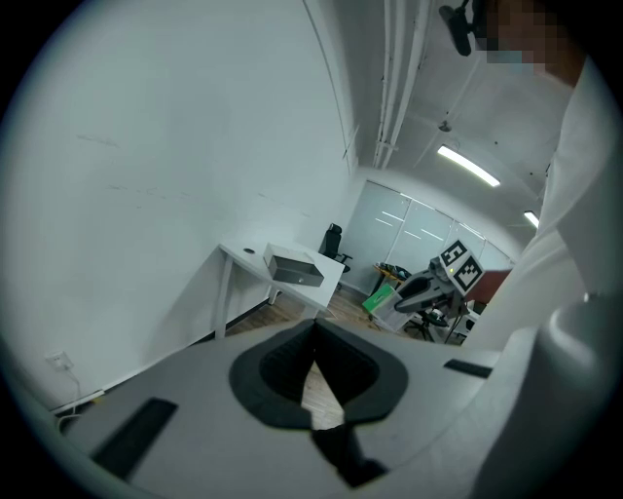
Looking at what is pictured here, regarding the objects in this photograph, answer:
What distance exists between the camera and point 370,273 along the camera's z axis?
9.966ft

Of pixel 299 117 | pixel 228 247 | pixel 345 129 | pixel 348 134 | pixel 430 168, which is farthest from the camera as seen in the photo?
pixel 430 168

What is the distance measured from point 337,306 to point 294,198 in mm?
1640

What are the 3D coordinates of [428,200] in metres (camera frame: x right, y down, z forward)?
(2.498, -1.052, 2.627)

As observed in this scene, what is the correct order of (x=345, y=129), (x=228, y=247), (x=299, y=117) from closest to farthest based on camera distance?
(x=228, y=247), (x=299, y=117), (x=345, y=129)

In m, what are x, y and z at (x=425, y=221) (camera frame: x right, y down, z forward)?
(2.403, -0.577, 2.678)

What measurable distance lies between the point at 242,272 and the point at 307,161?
0.973 metres

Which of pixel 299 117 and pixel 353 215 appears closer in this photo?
pixel 299 117

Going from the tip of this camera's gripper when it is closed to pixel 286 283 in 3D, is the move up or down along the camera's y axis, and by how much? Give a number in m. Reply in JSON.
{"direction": "down", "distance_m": 0.089}

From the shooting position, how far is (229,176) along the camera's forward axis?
0.553 metres

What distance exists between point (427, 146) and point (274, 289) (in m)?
3.174

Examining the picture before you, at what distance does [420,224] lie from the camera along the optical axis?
2.717m

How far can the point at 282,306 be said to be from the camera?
1.564 meters

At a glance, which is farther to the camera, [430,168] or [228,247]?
[430,168]

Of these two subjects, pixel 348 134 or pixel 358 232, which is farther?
pixel 358 232

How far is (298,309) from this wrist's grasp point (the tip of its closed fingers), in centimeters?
167.3

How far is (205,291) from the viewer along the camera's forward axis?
666 mm

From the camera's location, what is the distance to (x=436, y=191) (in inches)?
100.39

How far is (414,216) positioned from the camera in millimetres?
2750

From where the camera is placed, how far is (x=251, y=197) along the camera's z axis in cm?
73.4

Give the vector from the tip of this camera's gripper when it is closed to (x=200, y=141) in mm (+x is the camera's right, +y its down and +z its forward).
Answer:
(-403, -424, 253)

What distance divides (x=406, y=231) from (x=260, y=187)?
305.7 centimetres

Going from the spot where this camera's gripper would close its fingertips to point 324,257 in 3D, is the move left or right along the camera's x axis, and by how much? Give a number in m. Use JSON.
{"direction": "right", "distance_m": 0.086}

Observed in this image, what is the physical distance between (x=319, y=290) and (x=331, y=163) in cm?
149.9

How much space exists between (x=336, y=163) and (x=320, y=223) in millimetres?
869

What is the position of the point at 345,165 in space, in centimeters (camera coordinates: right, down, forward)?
(47.5, -127.8, 204.2)

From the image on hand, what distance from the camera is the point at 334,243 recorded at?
2.914 m
